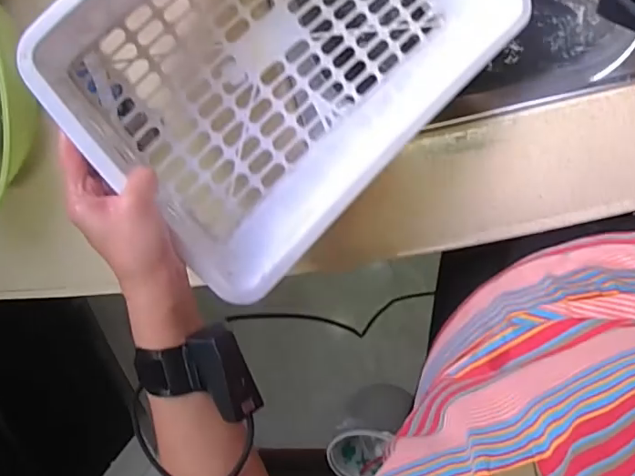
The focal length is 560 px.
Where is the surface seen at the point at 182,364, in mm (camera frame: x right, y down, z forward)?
(-100, 92, 389)

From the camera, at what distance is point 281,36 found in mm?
529

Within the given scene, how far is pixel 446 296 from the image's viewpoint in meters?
0.699

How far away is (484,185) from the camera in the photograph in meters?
0.536

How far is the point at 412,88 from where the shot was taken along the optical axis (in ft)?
1.846

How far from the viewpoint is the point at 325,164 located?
21.43 inches

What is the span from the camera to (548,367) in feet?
0.987

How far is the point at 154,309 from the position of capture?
14.91 inches

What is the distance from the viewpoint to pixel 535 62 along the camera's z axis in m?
0.585

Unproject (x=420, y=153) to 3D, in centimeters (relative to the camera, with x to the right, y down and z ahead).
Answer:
(10.3, -8.5, 54.8)

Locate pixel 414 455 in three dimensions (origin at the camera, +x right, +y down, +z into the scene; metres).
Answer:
(0.049, 0.130, 0.310)

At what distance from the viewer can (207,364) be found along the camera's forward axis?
0.375 m

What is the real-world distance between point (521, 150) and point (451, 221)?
104mm
